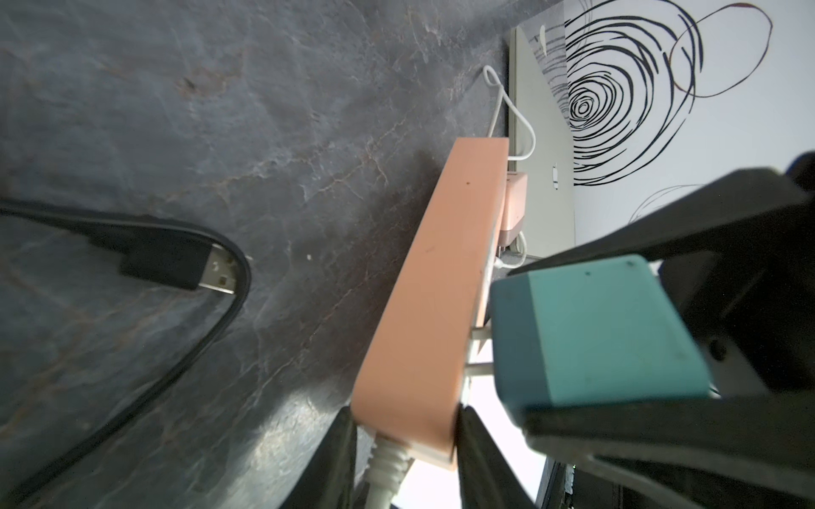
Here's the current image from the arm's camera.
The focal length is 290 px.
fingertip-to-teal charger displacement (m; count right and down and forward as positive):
(+0.048, -0.037, -0.006)
